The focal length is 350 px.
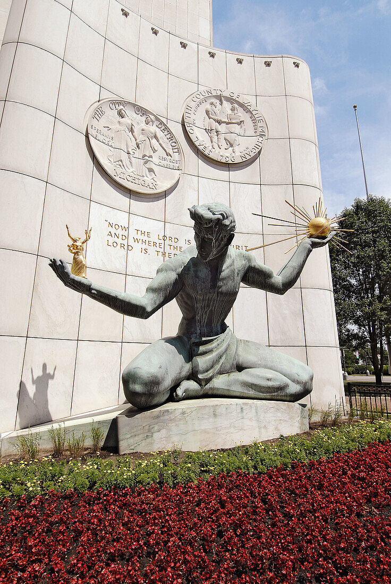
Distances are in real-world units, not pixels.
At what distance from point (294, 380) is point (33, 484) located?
10.2 feet

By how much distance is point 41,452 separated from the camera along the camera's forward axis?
4.21 m

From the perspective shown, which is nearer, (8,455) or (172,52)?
(8,455)

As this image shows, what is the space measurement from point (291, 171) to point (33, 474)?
8447mm

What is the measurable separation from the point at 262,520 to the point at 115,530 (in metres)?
1.06

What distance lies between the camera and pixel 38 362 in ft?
18.6

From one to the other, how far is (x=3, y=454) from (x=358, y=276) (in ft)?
59.5

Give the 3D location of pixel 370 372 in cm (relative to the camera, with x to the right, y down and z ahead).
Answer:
(2615, 1202, 5234)

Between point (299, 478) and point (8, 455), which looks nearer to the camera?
point (299, 478)

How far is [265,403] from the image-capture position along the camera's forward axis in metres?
4.25

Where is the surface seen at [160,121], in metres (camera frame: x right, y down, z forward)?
(-0.81, -3.97, 8.17)

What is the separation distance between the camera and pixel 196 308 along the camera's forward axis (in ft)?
15.1

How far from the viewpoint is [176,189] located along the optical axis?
8.09 metres

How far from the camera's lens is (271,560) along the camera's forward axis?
216cm

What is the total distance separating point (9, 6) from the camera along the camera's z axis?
9000mm

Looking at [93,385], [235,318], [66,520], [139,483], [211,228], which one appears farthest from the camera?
[235,318]

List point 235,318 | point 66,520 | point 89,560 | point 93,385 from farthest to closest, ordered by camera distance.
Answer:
point 235,318 → point 93,385 → point 66,520 → point 89,560

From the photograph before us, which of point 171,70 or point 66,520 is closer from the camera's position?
point 66,520

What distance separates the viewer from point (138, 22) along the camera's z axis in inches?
337

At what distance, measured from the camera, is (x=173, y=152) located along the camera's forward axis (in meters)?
8.20

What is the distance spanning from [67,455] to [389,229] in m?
18.4

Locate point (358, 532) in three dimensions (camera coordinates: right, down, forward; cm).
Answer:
(114, 168, 244)

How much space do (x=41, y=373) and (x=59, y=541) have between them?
3.74 metres
